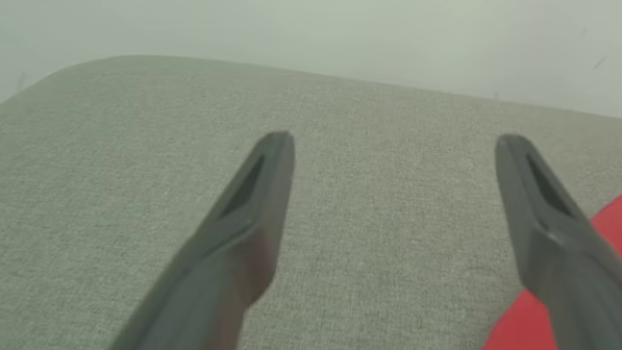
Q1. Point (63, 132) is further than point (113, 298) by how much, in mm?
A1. 124

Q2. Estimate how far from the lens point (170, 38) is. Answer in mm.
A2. 683

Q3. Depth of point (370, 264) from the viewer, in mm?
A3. 272

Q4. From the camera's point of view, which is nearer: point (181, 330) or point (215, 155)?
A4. point (181, 330)

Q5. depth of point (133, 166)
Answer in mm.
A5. 343

